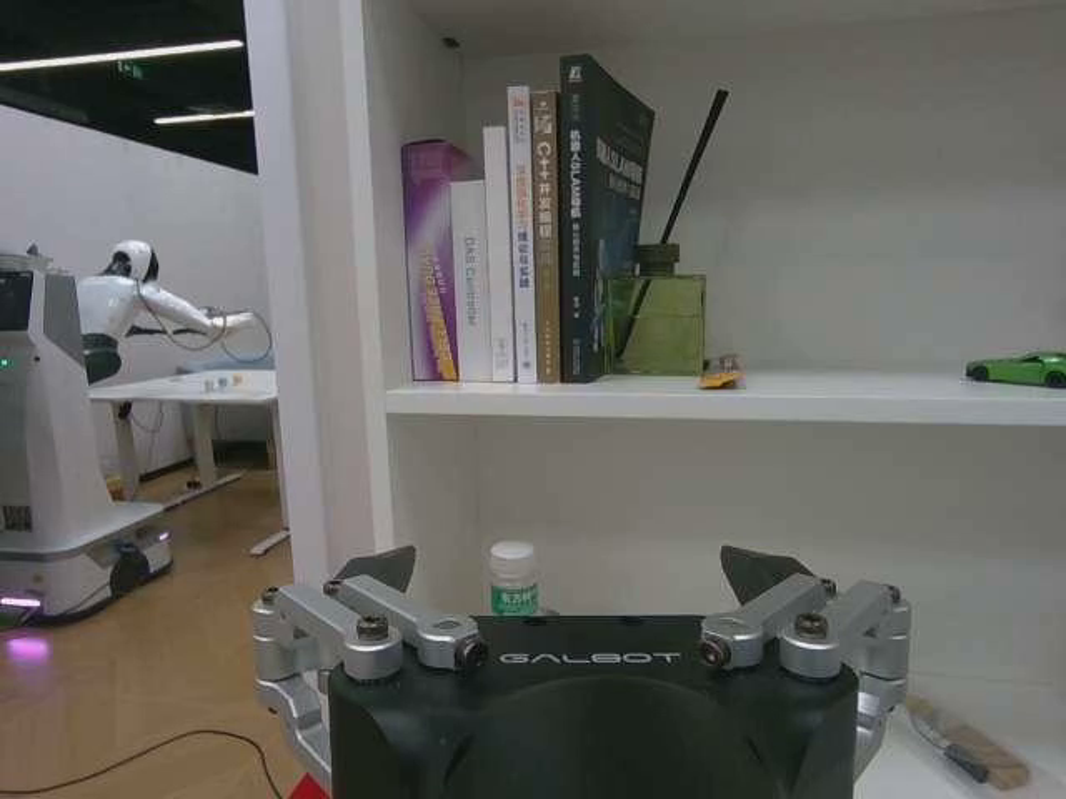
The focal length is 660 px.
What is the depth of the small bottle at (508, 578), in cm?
56.2
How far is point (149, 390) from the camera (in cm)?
323.8
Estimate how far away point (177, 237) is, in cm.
435.7
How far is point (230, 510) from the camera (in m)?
3.583
